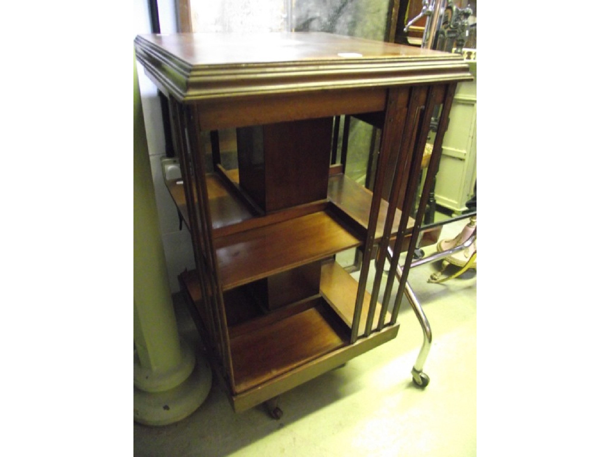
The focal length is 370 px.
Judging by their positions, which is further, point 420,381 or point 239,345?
point 420,381

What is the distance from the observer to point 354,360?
1.36 metres

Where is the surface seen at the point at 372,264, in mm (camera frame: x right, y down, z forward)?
(346, 183, 1888)

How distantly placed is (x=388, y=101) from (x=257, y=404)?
817mm

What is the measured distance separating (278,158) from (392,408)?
2.91 ft

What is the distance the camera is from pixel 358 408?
3.92 feet

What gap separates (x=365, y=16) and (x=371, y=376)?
4.31 feet

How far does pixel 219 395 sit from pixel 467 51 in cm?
176

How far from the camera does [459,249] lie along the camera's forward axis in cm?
157

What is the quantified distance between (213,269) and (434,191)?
5.51 feet

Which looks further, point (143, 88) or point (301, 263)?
point (143, 88)

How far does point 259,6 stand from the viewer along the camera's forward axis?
1.15m

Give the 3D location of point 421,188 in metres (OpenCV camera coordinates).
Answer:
(0.60, -0.21, 1.91)

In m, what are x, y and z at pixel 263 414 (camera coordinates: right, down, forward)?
(-0.13, 0.59, 1.17)

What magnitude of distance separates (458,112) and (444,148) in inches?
8.2

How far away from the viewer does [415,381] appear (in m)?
1.28

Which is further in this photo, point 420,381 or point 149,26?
point 420,381

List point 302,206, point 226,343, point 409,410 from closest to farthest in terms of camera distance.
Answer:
point 226,343, point 302,206, point 409,410

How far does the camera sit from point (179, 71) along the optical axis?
558 mm

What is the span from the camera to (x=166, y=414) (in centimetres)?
109

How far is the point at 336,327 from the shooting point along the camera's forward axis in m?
1.12

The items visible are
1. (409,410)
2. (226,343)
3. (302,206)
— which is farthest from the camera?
(409,410)

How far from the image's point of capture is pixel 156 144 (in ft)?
3.93
